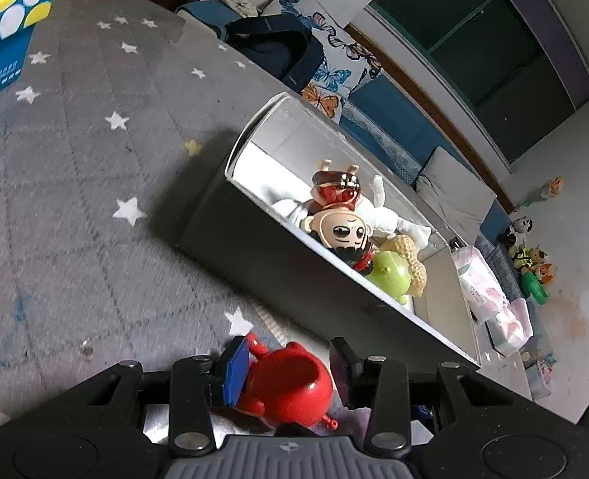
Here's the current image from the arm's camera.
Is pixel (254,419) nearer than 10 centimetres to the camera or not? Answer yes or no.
No.
